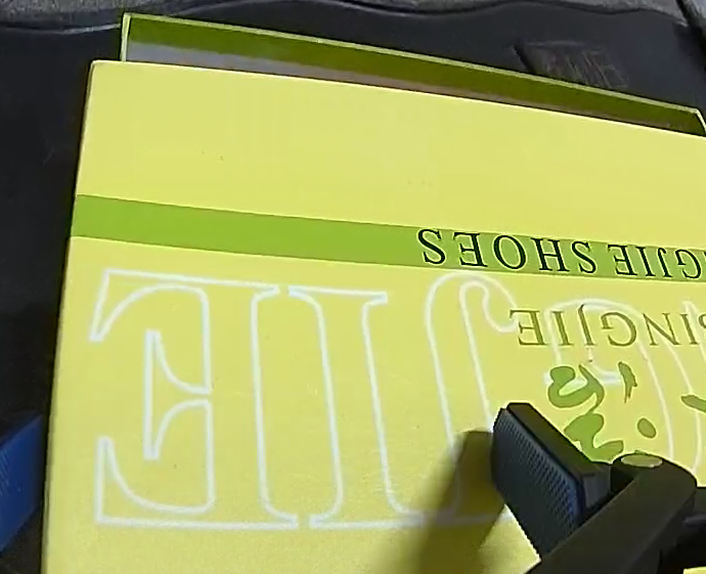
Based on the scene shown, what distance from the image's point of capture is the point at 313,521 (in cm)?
13.9

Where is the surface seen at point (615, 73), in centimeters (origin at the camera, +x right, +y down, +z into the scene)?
(19.1, -15.0, 50.9)

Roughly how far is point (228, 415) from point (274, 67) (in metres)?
0.189

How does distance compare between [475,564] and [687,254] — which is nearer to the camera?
[475,564]

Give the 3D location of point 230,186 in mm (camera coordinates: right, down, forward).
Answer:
(-28, -23, 170)

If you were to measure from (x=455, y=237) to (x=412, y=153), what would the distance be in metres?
0.025

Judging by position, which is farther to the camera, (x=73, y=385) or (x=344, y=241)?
(x=344, y=241)

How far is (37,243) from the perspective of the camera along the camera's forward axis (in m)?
0.309

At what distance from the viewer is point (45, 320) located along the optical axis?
0.294 metres

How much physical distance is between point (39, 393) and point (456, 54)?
1.049 ft

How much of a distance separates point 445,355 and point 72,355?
78 mm

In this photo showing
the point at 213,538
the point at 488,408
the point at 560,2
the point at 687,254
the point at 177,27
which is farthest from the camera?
the point at 560,2

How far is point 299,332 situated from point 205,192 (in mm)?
39

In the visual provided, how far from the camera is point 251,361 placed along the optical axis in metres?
0.151

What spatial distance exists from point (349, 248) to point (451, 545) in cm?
6.9

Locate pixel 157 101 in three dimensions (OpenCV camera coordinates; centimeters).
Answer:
(-4.7, -4.4, 17.5)

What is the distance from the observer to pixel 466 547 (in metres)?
0.144

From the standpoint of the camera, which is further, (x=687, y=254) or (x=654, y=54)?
(x=654, y=54)

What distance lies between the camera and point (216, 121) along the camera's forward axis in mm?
176

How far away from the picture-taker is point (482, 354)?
168mm

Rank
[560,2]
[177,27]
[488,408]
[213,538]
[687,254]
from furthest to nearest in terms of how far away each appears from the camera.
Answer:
1. [560,2]
2. [177,27]
3. [687,254]
4. [488,408]
5. [213,538]

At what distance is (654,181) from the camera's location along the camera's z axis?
0.690 ft

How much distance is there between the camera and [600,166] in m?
0.207
